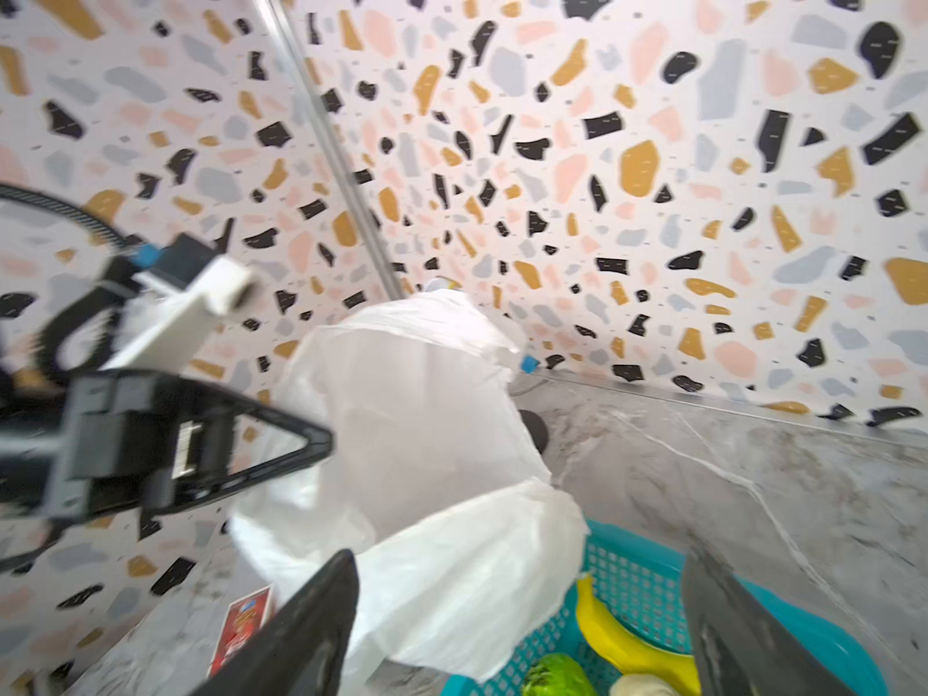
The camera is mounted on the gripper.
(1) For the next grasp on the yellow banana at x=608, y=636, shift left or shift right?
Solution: right
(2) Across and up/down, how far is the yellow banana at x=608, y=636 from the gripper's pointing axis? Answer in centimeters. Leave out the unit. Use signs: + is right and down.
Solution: [8.2, 29.7]
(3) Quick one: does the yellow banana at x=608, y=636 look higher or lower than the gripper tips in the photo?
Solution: lower
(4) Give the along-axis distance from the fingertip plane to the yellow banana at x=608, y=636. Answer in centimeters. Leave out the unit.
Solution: 14.4
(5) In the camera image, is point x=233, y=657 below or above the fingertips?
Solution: below
